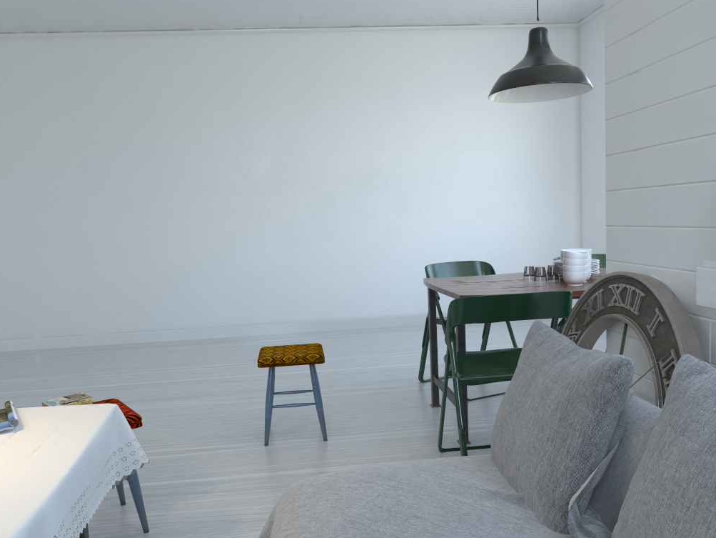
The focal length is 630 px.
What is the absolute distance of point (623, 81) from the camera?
2539mm

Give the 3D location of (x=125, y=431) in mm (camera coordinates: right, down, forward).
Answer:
(-893, 626, 2420)

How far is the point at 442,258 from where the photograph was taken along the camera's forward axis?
803cm

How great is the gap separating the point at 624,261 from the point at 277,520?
66.5 inches

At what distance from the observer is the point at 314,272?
7872 mm

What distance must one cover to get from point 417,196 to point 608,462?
6421 mm

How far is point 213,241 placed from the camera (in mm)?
7716

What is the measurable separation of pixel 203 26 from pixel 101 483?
6.37 metres

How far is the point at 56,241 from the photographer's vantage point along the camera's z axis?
7.52 meters

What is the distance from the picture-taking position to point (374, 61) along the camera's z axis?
7755 millimetres

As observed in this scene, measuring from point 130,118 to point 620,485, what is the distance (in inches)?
281

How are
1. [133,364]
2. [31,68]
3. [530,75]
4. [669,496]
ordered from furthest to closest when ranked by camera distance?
1. [31,68]
2. [133,364]
3. [530,75]
4. [669,496]

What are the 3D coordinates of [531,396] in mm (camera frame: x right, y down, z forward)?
(538, 394, 1956)

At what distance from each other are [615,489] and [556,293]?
1498mm

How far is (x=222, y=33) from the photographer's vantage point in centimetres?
754

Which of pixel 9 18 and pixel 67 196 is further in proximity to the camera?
pixel 67 196

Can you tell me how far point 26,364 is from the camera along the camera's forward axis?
22.0 ft

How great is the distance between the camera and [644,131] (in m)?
2.40

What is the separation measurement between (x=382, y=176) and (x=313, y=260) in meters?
1.35

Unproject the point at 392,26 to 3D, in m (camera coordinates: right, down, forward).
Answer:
(0.41, -2.93, 7.72)

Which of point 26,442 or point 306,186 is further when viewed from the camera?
point 306,186

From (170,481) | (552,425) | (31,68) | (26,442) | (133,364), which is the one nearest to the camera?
(552,425)

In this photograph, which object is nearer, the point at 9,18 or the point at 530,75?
the point at 530,75
